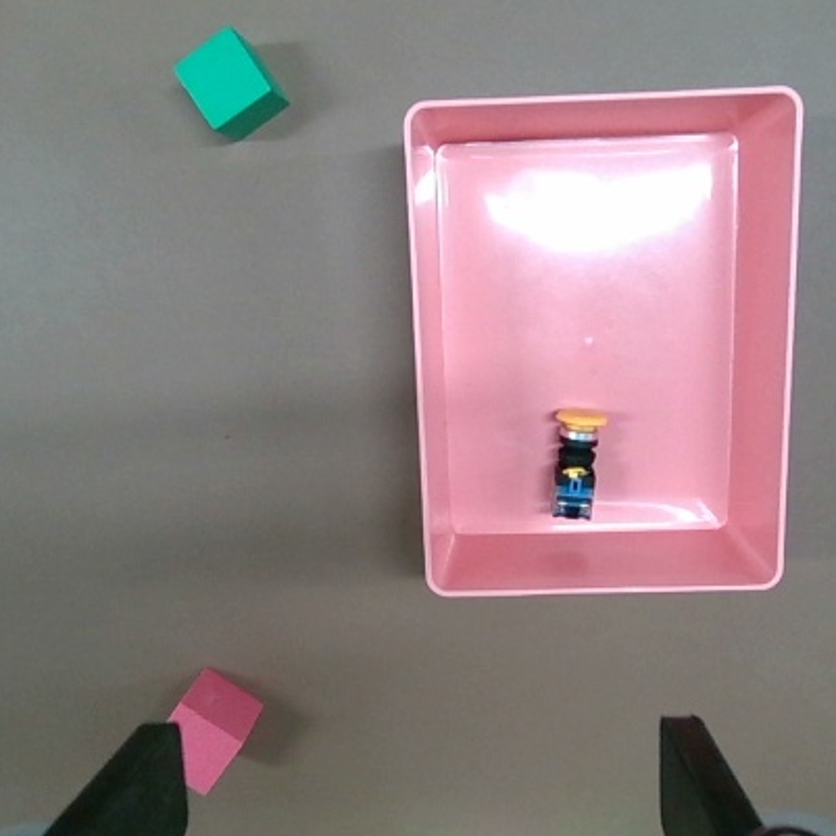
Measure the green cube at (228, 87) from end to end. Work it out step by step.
Actual size ≈ 5.3 cm
Edge pixels: (198, 110), (262, 62)
Size in pixels = √((262 − 198)² + (110 − 62)²) = 80 px
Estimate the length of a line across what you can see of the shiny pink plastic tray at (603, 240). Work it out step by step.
Actual size ≈ 32.6 cm
Edge pixels: (603, 96), (615, 590)
Size in pixels = √((615 − 603)² + (590 − 96)²) = 494 px
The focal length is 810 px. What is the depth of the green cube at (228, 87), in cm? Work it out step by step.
Distance = focal length × actual size / size in pixels = 810 × 5.3 / 80 = 53.7 cm
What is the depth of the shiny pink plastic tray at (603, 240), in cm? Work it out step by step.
Distance = focal length × actual size / size in pixels = 810 × 32.6 / 494 = 53.5 cm
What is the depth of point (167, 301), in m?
0.616
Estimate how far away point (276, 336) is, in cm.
61.9
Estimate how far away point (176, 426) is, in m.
0.637
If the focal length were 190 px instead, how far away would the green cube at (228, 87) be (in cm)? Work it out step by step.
Distance = focal length × actual size / size in pixels = 190 × 5.3 / 80 = 12.6 cm
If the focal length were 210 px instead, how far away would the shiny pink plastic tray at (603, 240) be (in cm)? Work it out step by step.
Distance = focal length × actual size / size in pixels = 210 × 32.6 / 494 = 13.9 cm
